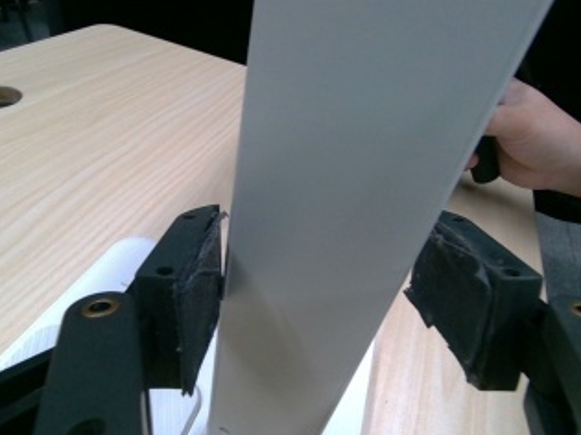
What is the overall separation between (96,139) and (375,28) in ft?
1.17

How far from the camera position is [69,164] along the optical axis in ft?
1.06

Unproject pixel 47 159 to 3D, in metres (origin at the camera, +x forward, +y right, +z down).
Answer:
(0.325, -0.201, -0.048)

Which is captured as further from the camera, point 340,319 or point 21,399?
point 340,319

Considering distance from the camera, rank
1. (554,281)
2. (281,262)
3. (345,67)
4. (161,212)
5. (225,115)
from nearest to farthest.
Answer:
(345,67) < (281,262) < (161,212) < (225,115) < (554,281)

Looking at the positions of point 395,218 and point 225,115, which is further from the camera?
point 225,115

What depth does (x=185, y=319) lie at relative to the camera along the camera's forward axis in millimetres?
74

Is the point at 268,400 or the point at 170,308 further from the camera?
the point at 268,400

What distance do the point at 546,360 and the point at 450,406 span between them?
0.18m

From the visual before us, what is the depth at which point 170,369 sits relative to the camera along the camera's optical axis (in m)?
0.07

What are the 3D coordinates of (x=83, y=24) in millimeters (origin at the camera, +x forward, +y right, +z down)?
(1400, -738, -688)

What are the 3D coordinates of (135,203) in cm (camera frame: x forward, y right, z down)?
(30.2, -11.8, -1.0)

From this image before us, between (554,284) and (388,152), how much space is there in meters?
1.49

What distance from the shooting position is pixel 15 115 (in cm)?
36.4

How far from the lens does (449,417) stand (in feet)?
0.71

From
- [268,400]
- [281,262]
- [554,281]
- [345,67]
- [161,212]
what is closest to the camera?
[345,67]

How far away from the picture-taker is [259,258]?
8.5 cm

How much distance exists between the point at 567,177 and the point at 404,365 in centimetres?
20.8

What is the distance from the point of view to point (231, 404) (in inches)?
5.24

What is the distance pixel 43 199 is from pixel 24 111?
13.9 cm

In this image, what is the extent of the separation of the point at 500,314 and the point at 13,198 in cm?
32.1

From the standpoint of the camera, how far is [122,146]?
355mm

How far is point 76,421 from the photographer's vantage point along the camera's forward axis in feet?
0.15
